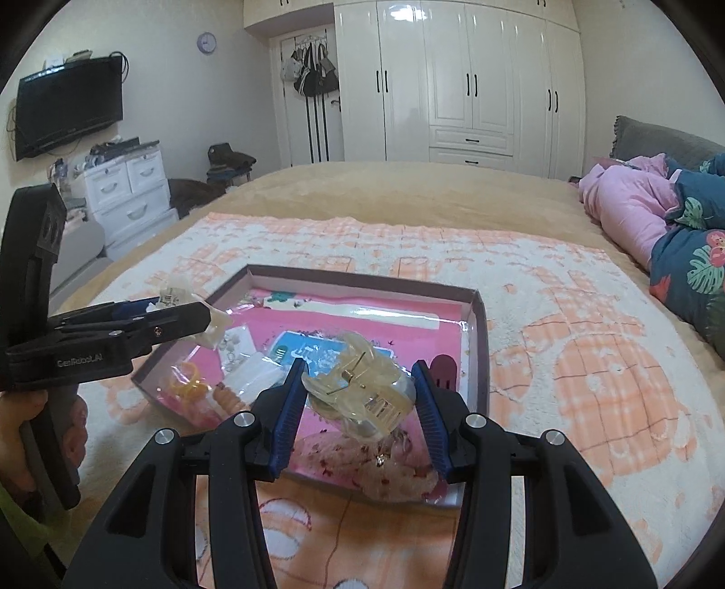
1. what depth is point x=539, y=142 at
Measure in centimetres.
183.4 cm.
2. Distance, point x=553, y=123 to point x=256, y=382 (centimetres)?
287.0 cm.
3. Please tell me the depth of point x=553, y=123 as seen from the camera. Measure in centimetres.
167.3 cm.
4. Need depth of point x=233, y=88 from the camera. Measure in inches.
75.9 in.
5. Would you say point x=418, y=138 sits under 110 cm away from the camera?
No.
